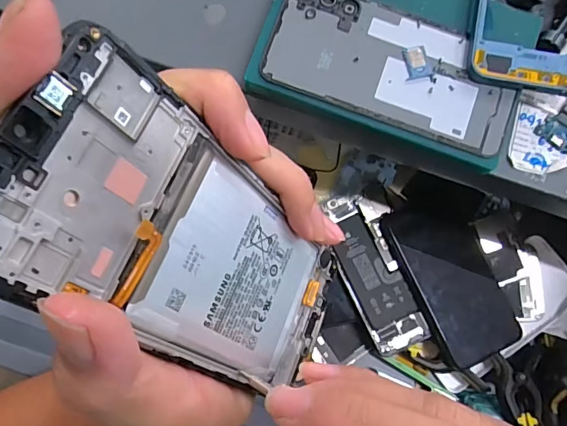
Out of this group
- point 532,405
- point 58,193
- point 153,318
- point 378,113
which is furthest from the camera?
point 532,405

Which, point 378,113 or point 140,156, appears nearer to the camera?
point 140,156

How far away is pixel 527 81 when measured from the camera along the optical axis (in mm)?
271

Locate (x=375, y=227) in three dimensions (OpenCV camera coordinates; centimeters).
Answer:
(8.8, 1.4, 41.8)

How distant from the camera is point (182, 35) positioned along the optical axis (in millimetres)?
292

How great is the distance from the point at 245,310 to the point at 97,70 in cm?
9.6

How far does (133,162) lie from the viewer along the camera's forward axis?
12.6cm

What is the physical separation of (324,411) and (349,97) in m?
0.20

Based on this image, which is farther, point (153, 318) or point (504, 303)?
point (504, 303)

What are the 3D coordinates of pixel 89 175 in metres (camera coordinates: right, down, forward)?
(-0.053, -0.010, 0.116)

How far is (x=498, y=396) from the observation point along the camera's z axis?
0.39m

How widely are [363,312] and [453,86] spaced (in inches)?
8.52

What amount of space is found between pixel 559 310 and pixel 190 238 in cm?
41.5

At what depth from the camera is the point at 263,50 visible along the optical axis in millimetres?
270

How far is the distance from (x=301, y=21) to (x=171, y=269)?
0.20 metres

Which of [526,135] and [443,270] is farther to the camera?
[443,270]

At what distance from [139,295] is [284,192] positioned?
0.231ft

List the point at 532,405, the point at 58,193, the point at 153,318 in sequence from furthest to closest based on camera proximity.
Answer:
the point at 532,405
the point at 153,318
the point at 58,193

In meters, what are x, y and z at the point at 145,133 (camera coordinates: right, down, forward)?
(-0.042, -0.024, 0.129)

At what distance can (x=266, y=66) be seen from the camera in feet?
0.88

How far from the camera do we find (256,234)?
0.541 feet

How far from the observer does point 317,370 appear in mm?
166

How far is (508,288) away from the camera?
0.42m
